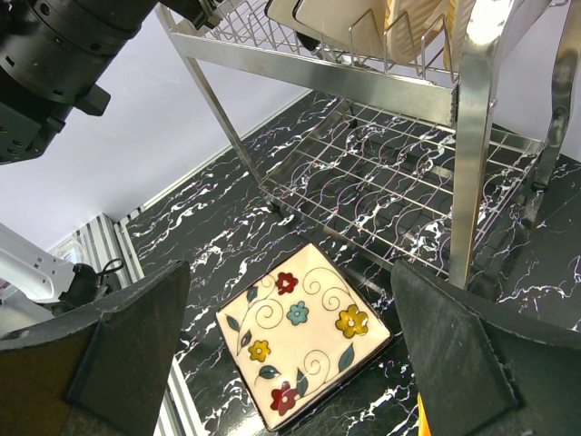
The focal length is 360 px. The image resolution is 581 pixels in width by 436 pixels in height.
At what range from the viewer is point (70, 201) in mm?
827

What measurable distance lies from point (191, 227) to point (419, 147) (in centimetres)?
48.9

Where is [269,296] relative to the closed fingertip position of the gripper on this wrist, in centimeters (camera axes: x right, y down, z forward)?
(-3.9, 10.3, 43.2)

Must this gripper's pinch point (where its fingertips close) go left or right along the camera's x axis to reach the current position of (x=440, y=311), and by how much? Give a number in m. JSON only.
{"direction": "right", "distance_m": 0.043}

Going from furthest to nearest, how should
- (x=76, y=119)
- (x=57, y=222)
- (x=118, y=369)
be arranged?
(x=57, y=222) > (x=76, y=119) > (x=118, y=369)

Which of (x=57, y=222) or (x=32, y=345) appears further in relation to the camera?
(x=57, y=222)

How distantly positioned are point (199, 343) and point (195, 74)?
41.5cm

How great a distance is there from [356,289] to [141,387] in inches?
17.70

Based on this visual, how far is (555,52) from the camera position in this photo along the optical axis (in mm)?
486

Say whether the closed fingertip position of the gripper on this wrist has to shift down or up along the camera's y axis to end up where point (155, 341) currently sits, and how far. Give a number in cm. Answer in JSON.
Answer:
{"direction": "down", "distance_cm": 1.9}

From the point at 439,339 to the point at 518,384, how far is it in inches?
1.38

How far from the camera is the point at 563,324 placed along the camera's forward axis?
17.23 inches

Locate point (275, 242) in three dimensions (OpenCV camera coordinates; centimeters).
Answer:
(-3.4, 3.7, 65.9)

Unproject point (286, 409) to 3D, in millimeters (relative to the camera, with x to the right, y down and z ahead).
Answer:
(-10, 249, 470)

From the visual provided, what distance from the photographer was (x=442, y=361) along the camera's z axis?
0.327 ft

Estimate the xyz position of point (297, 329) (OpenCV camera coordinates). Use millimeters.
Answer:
(5, 162, 536)

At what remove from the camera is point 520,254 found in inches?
19.76

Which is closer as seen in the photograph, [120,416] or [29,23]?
[120,416]

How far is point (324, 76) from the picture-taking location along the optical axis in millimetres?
270

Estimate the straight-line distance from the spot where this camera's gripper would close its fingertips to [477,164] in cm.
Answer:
16.7

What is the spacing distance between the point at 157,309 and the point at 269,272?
1.625ft

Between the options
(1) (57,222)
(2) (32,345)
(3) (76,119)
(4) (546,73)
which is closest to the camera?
(2) (32,345)

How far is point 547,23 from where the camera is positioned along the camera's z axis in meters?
0.473

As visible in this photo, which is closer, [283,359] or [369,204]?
[283,359]

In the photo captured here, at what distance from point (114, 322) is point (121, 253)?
77.0 centimetres

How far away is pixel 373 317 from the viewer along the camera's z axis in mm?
500

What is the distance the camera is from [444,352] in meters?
0.098
